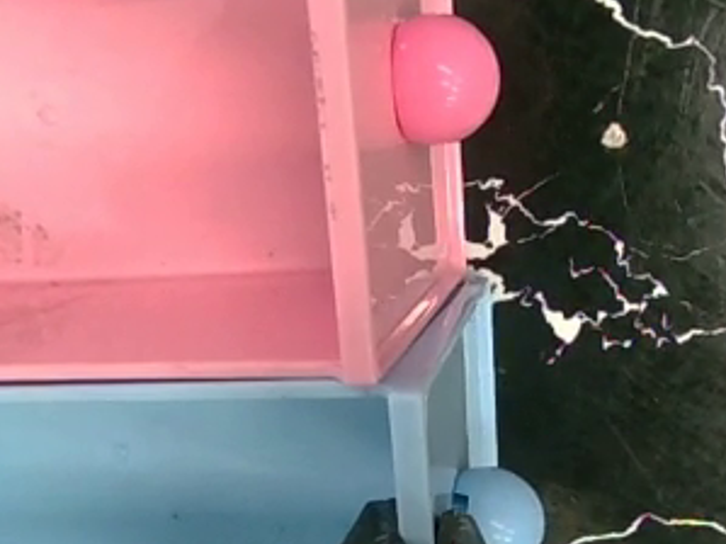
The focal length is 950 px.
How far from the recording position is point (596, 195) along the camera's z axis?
0.591 feet

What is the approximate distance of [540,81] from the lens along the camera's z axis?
0.590 ft

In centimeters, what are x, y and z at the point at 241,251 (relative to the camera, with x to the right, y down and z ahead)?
(-2.0, -0.3, 16.5)

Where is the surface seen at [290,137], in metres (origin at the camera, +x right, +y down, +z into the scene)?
(-0.012, -0.022, 0.163)

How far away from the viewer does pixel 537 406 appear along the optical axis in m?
0.190

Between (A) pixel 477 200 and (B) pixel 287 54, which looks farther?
(A) pixel 477 200

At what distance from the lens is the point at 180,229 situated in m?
0.168

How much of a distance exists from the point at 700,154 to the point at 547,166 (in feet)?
0.092

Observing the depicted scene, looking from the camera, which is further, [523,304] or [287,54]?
[523,304]

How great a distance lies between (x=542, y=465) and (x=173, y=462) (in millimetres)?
75

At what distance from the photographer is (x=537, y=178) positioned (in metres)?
0.183

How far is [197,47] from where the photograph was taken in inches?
6.51

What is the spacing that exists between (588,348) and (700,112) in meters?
0.049

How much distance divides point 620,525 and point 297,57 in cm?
11.1

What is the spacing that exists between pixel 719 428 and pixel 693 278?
0.031m

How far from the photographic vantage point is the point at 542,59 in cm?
17.9

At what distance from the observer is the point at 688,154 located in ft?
0.570

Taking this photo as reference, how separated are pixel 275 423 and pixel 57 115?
0.216ft

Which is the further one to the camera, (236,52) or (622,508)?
(622,508)

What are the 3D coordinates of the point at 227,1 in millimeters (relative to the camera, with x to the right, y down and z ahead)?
(-22, -43, 162)

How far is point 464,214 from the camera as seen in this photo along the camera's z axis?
0.187 metres
